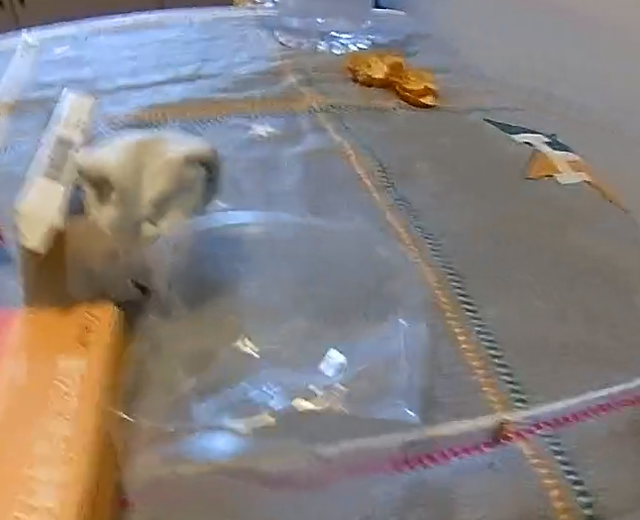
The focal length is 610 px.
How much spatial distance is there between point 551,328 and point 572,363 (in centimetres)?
1.9

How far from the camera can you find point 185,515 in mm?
153

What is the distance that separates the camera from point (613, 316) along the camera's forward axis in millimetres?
245

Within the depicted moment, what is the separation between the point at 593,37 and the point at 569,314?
366mm

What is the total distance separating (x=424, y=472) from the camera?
0.173m

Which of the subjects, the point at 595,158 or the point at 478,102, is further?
the point at 478,102

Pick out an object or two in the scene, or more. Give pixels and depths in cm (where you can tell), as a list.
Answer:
- clear plastic bag (277, 368)
- orange carton (25, 477): 12.7 cm

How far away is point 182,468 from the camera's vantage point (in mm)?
164

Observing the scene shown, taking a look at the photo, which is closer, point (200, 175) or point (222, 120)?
point (200, 175)

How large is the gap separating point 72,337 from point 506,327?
0.526 feet

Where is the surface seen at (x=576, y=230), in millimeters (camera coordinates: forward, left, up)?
(297, -134, 22)

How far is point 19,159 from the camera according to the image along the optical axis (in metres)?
0.310

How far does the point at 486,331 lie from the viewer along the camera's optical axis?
0.229 metres

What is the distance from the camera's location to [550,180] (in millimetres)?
335

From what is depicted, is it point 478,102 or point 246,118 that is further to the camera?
point 478,102

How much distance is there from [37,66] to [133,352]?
350 millimetres

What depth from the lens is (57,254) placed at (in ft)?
0.608

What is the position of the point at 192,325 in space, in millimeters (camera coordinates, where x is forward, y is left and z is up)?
(211, 45, -23)
